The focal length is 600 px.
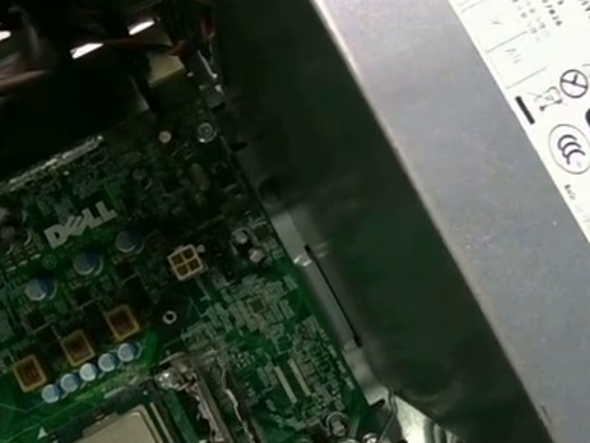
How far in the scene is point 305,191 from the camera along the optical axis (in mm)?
179

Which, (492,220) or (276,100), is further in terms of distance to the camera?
(276,100)

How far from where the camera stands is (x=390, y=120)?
8.9 centimetres

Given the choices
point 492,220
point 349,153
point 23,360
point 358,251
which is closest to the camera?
point 492,220

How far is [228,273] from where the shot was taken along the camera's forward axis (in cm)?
22.1

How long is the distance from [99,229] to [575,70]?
0.578 feet

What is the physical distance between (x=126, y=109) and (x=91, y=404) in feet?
0.345

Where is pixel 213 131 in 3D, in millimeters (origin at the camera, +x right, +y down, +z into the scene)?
(-31, -34, 230)

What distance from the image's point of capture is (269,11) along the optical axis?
116 mm

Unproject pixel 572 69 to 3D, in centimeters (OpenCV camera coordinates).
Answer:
(4.2, -2.3, 9.1)

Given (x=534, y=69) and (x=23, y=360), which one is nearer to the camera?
(x=534, y=69)

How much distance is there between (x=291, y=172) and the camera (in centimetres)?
18.5

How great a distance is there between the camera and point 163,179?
22.6cm

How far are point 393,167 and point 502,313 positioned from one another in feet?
0.088

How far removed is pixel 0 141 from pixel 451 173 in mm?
131

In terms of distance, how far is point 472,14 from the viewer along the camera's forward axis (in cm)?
9.1

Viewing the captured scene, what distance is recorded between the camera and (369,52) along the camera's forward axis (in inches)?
3.55

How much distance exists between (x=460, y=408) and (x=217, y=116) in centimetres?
15.1

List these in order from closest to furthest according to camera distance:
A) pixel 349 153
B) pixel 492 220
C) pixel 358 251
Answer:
pixel 492 220, pixel 349 153, pixel 358 251

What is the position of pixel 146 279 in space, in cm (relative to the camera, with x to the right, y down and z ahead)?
(-5.5, 2.2, 22.1)

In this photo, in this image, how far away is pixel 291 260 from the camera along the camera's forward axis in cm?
22.7

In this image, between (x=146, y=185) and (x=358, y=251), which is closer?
(x=358, y=251)

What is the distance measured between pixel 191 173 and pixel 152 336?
2.44 inches
